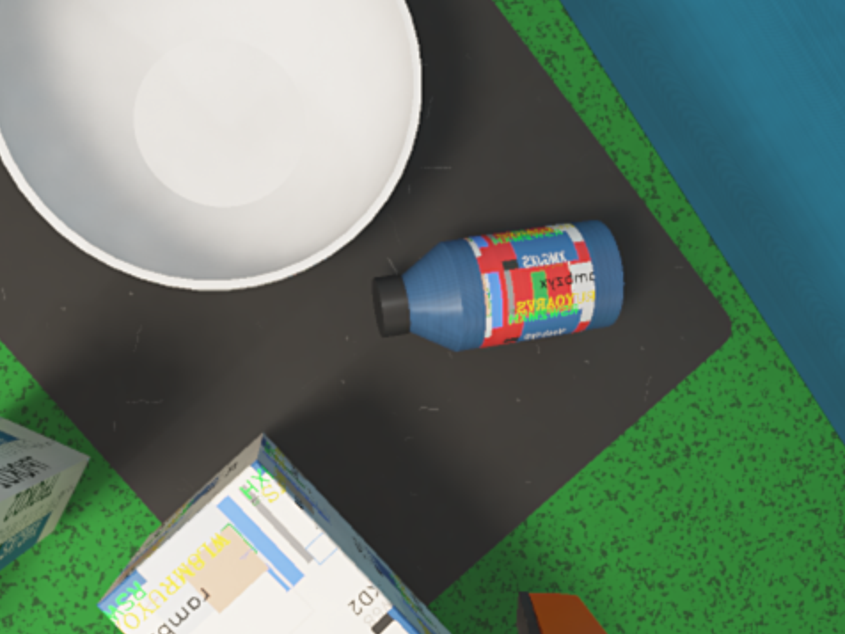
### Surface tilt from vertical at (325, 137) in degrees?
56 deg

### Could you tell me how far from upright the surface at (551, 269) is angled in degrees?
81 deg

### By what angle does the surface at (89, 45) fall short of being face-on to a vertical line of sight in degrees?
42 deg

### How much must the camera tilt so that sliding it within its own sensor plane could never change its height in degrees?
11 deg

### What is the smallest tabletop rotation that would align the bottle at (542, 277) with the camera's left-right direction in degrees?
9 deg

